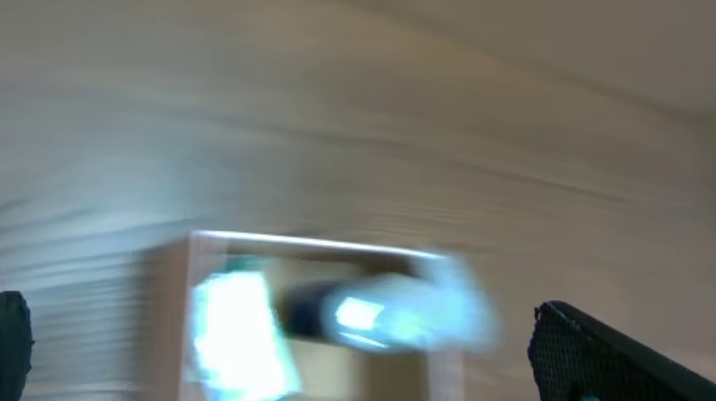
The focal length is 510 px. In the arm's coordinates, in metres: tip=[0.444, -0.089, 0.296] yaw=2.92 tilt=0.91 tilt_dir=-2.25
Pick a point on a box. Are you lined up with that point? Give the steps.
Box: pixel (365, 386)
Going straight down, the gripper lands at: (64, 312)
Gap right in the image ≈ 0.235 m
Gap up in the image ≈ -0.055 m
Image right, in the arm's axes = (cos(yaw), sin(yaw)) = (cos(2.92), sin(2.92)) = (-0.976, 0.220)
Image up, in the arm's axes = (-sin(yaw), cos(yaw)) = (-0.220, -0.976)
Move = gap right · image right + gap up · image up = 0.235 · (-0.976, 0.220) + (-0.055) · (-0.220, -0.976) = (-0.217, 0.105) m
New position = tip + move = (0.444, -0.089) + (-0.217, 0.105) = (0.227, 0.016) m
Distance to move = √((-0.217)² + 0.105²) = 0.241 m
Lined up (within 0.02 m)? 0.241 ≥ 0.02, so no
